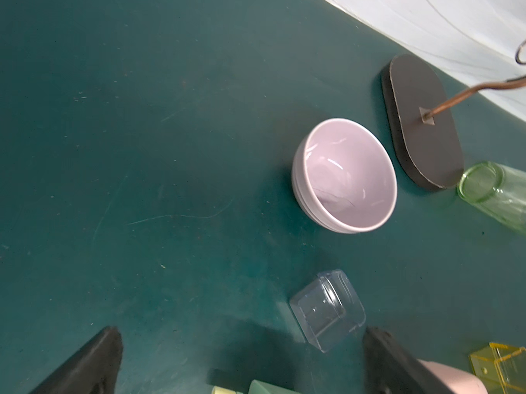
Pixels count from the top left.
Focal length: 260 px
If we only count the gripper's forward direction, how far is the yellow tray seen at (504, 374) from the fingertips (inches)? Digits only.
5.4
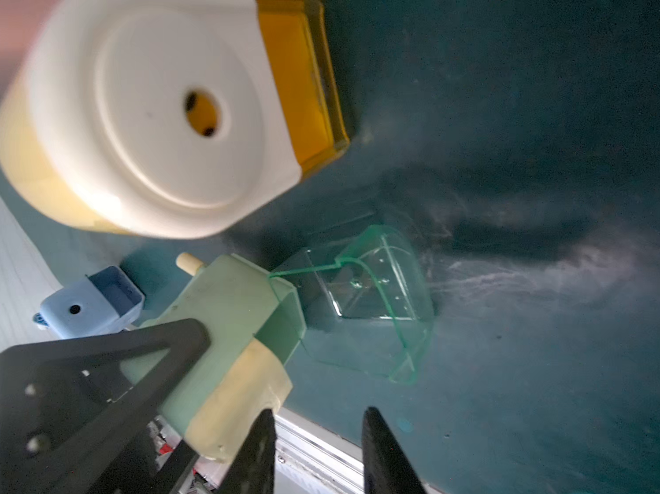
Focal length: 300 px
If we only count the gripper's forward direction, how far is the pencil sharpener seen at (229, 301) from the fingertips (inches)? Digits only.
2.5
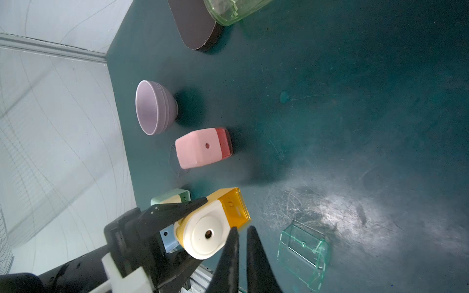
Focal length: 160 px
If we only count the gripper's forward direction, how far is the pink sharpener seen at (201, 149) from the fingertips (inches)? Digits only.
6.3
